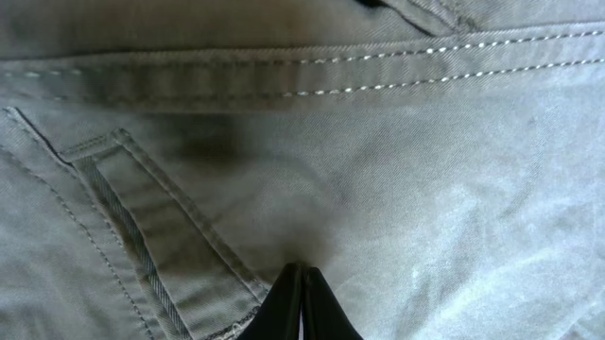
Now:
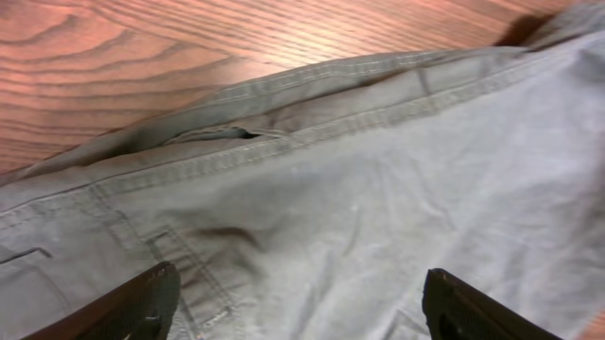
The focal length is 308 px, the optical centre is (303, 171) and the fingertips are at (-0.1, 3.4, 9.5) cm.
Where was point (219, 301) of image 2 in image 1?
[243, 299]
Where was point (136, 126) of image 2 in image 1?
out of view
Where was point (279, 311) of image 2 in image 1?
[357, 313]
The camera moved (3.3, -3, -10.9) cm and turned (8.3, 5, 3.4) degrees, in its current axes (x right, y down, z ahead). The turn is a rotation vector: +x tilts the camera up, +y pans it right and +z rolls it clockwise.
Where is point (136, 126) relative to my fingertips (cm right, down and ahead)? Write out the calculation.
In image 1: out of view, so can't triangulate
Estimated depth ~ 20.1 cm
Right of the camera = (x - centre x) * depth / focal length = (136 - 303) * 20.1 / 308 = -10.9 cm
Down from the camera = (y - centre y) * depth / focal length = (126 - 171) * 20.1 / 308 = -2.9 cm
From the fingertips = (right, down, depth) - fingertips = (-10.9, -2.9, 20.1) - (-0.1, 3.4, 9.5) = (-10.8, -6.3, 10.6) cm
Would the fingertips close on that exact spot? no
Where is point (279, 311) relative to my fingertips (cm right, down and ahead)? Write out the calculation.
In image 1: (357, 313)
Lens distortion: small
With the camera's turn undone = (357, 313) rotated by (-8.3, -5, -3.4) degrees = (343, 366)
Parallax in x = 343 - 279 = 64 px
Pixels from centre = 343 - 303 = 40 px
Depth = (focal length * move right - pixels from centre * move ahead) / parallax = (308 * 3.3 - 40 * (-10.9)) / 64 = (1016.4 - (-436)) / 64 = 1452.4 / 64 = 22.7 cm
Right of the camera = (x - centre x) * depth / focal length = (279 - 303) * 22.7 / 308 = -1.8 cm
Down from the camera = (y - centre y) * depth / focal length = (311 - 171) * 22.7 / 308 = 10.3 cm
From the fingertips = (right, down, depth) - fingertips = (-1.8, 10.3, 22.7) - (-0.1, 3.4, 9.5) = (-1.7, 6.9, 13.2) cm
Would the fingertips close on that exact spot? no
